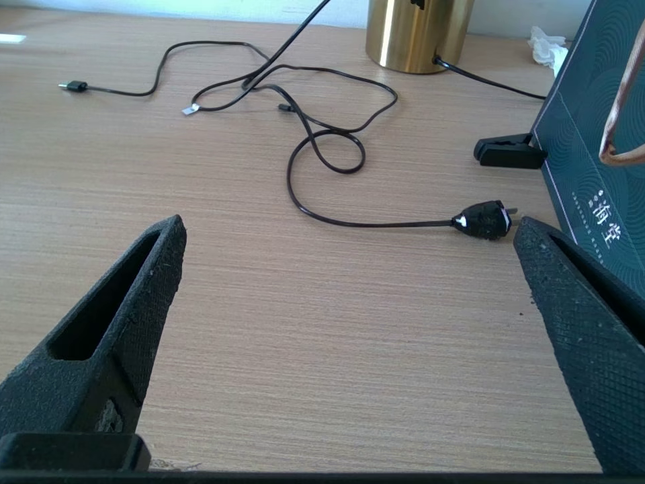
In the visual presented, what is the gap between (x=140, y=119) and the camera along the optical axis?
1.438ft

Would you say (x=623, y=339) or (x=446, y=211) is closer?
(x=623, y=339)

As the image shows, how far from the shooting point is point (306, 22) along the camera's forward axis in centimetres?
49.1

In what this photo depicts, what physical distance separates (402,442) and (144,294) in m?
0.21

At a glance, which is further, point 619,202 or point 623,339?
point 619,202

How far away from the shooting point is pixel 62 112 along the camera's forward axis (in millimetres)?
444

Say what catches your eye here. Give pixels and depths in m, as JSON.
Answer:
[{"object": "wooden desk", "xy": [261, 323], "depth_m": 0.294}]

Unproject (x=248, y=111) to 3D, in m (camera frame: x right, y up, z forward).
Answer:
(-0.077, 0.136, 0.450)

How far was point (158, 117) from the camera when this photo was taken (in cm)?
44.1

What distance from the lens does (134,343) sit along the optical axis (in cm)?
8.4

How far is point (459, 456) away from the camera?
9.58 inches

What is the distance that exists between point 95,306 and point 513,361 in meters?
0.27

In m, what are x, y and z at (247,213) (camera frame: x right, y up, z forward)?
(-0.063, 0.023, 0.358)

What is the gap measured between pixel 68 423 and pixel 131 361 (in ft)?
0.07

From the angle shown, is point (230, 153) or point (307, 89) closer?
point (230, 153)

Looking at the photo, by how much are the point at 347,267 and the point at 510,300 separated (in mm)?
120

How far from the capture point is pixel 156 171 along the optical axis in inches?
15.32

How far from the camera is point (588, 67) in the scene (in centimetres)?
33.1
